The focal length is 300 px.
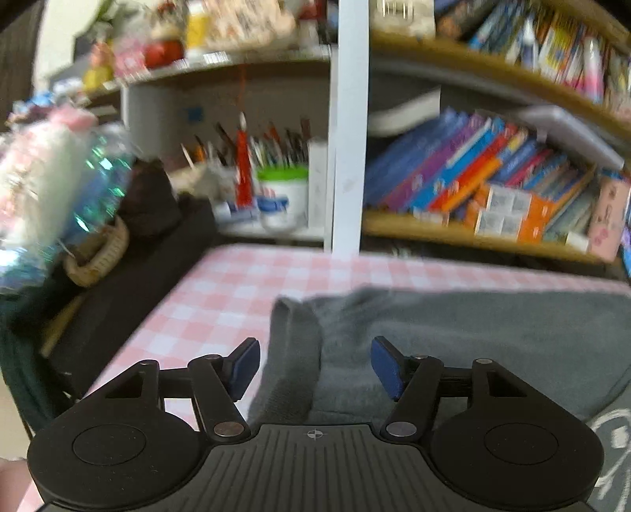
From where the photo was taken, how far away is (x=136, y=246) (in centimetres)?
30.8

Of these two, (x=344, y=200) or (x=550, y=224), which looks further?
(x=550, y=224)

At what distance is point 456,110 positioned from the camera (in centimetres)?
43.7

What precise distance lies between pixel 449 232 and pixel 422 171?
4.38 inches

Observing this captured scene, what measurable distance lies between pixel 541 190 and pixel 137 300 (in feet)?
2.13

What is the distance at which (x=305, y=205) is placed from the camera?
48.0cm

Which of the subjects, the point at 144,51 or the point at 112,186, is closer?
the point at 112,186

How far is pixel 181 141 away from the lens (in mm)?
611

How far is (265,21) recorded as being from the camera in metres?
0.28

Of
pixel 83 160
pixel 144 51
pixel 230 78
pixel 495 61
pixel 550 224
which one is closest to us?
pixel 83 160

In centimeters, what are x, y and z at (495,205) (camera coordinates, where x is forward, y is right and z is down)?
(39.2, 28.1, -10.3)

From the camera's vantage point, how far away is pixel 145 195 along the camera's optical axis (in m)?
0.31

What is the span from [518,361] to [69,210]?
46.0cm

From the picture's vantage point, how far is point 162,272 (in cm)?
31.4

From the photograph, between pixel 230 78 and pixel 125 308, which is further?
pixel 230 78

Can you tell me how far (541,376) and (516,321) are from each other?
90mm

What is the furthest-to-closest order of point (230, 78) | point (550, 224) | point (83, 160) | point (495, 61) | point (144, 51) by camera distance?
point (230, 78) > point (550, 224) > point (144, 51) > point (495, 61) > point (83, 160)

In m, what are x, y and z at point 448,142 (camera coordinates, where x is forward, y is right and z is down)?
(0.414, 0.215, -0.210)

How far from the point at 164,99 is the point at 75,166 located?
1.281ft

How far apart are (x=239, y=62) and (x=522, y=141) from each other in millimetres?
500

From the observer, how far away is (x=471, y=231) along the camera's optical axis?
426 mm

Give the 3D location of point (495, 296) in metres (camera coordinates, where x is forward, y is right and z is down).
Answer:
(0.302, 0.212, 0.030)

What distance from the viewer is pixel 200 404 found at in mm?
68
